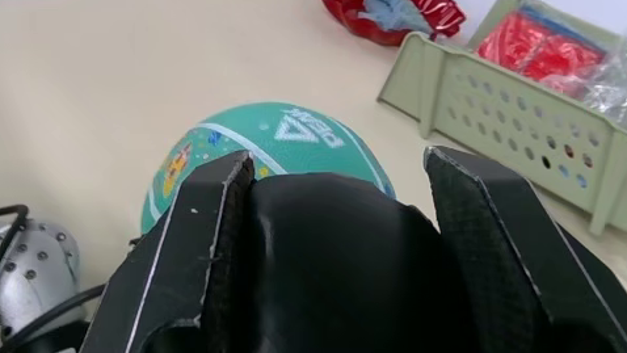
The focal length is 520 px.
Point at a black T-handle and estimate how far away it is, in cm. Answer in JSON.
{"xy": [336, 310], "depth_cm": 6.7}
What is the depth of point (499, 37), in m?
0.691
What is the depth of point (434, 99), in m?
0.573
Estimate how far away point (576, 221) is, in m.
0.513
